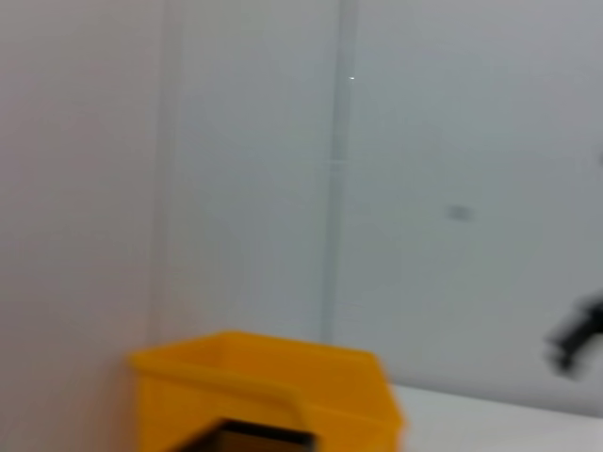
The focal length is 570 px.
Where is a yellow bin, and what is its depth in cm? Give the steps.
Position in the image: (327, 391)
Endpoints: (138, 391), (389, 391)
Size in the image = 389 - 138 = 251 px
Real size ≈ 22.5 cm
Depth = focal length · real size / size in the image = 570 · 22.5 / 251 = 51.1 cm
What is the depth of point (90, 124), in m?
0.506
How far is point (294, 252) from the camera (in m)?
0.847
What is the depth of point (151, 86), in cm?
57.1
